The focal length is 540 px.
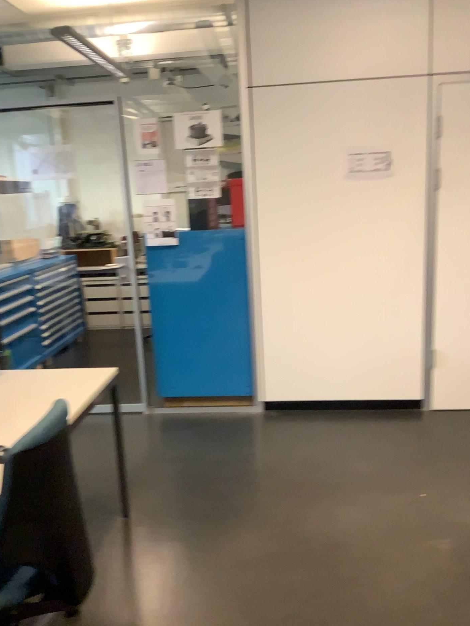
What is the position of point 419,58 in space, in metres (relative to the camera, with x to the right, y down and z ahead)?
(1.07, -1.48, 3.12)

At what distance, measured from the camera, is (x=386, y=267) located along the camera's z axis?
3.42 meters

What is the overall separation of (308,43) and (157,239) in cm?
150

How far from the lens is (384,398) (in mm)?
3642

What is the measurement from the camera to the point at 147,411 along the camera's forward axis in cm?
377

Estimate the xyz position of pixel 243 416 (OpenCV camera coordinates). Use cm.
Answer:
(5, 70, 364)

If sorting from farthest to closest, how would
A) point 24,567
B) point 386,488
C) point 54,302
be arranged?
point 54,302
point 386,488
point 24,567

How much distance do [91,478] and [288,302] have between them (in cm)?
160

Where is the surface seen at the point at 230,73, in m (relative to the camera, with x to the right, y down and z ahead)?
(-0.03, -1.70, 3.80)

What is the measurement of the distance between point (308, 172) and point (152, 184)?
3.24 feet

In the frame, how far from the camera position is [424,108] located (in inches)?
125

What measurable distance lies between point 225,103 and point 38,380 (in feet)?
7.65

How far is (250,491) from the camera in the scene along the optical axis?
2692mm

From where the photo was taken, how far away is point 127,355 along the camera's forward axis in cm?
482

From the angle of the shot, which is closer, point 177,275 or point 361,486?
point 361,486

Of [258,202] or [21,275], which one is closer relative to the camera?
[258,202]

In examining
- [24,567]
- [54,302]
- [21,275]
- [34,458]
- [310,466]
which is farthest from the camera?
[54,302]

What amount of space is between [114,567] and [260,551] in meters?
0.60

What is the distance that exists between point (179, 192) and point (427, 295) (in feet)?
5.59

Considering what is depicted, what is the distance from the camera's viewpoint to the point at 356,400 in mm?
3665

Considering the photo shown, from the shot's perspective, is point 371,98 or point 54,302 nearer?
point 371,98

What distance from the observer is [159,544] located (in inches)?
91.3

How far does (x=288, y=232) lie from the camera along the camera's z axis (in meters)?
3.42
